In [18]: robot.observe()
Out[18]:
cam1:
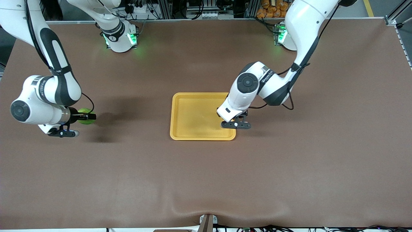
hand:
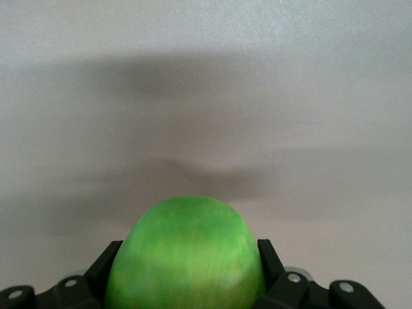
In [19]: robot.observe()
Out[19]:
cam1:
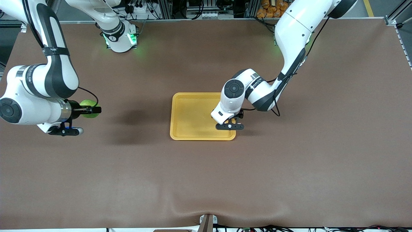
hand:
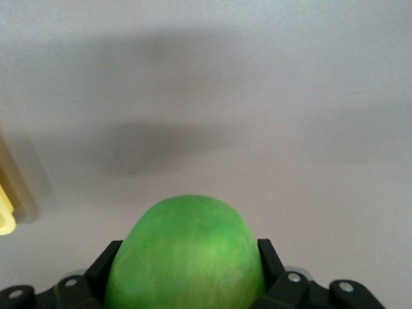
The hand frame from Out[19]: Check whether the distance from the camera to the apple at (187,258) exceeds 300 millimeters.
no
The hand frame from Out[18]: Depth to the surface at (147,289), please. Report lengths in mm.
approx. 101 millimeters
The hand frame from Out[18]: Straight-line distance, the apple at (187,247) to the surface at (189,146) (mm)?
approx. 123 millimeters
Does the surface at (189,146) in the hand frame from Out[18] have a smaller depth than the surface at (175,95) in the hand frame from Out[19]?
yes
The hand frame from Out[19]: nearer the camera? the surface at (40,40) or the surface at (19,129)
the surface at (40,40)
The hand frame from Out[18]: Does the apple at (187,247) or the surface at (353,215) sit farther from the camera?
the surface at (353,215)
